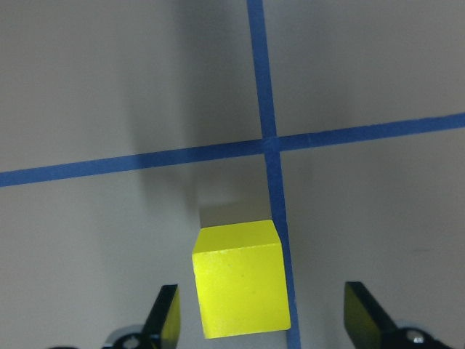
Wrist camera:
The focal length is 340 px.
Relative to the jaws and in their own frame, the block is 1.1 cm left, 0.8 cm up and 2.4 cm forward.
